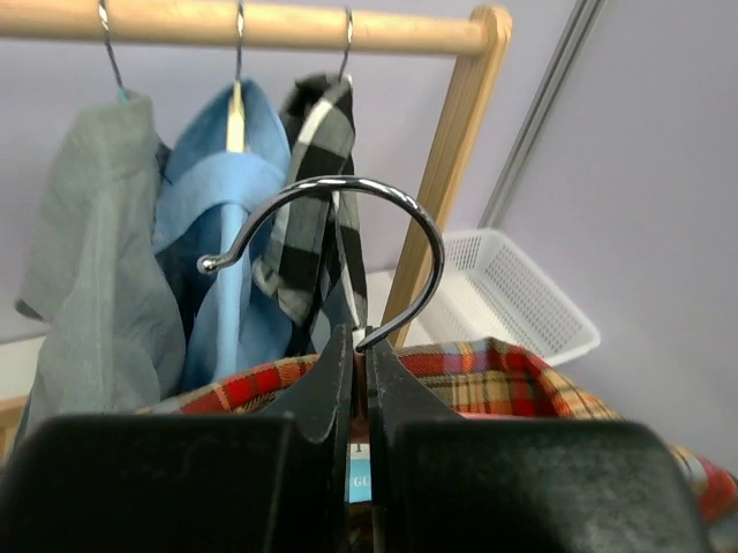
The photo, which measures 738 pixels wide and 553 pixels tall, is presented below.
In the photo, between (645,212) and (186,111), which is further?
(645,212)

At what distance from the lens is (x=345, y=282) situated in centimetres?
31.6

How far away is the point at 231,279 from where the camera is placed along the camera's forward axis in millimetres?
275

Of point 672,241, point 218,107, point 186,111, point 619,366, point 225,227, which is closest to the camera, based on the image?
point 225,227

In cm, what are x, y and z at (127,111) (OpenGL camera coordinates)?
(-14.6, 10.2, -26.7)

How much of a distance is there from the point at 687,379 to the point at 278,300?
2.260 feet

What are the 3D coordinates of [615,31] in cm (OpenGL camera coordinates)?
(38.8, 39.5, -70.5)

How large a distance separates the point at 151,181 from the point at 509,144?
0.769 metres

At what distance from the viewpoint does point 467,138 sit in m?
0.433

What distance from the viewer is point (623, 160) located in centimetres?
73.5

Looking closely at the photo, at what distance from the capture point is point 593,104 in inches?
29.95

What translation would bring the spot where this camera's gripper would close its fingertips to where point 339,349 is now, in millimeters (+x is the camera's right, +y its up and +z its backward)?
(-6, 1, 30)

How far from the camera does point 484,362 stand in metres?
0.166

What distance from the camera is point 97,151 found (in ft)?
0.798

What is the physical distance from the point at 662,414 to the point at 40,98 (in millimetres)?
993

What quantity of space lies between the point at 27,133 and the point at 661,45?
85.1 centimetres

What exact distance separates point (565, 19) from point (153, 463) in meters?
0.898

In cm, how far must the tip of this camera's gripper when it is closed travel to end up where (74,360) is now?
13.8

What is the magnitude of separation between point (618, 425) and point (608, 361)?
90.9cm

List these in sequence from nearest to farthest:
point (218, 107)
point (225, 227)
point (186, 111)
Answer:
point (225, 227) → point (218, 107) → point (186, 111)

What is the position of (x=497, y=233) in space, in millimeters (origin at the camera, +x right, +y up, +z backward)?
(284, 106, -1006)

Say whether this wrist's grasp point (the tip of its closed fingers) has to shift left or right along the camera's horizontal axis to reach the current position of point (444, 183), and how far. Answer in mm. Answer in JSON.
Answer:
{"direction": "right", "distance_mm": 79}

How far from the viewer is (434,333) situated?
34.58 inches

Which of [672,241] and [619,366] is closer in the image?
[672,241]

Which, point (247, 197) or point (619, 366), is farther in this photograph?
point (619, 366)

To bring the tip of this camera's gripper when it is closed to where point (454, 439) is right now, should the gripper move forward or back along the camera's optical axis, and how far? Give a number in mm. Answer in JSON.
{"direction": "back", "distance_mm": 109}

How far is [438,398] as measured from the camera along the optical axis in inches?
3.42
